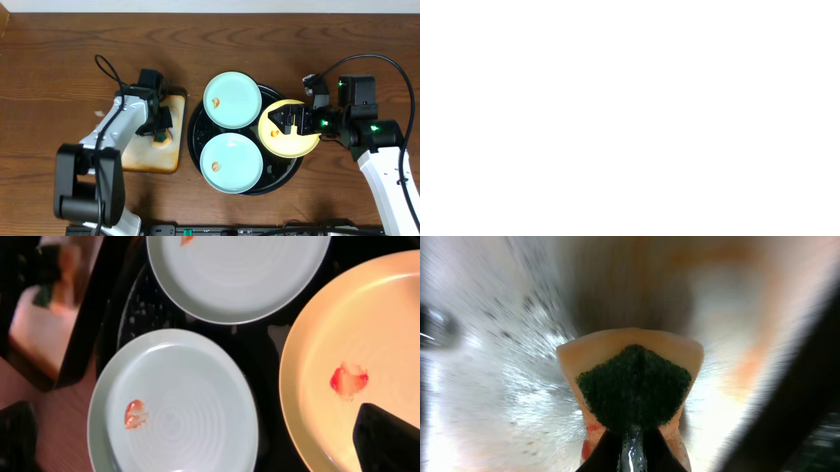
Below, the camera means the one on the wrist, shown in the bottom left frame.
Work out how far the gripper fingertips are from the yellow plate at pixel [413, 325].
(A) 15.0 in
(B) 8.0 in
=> (B)
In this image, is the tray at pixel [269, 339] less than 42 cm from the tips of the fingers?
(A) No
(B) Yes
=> (B)
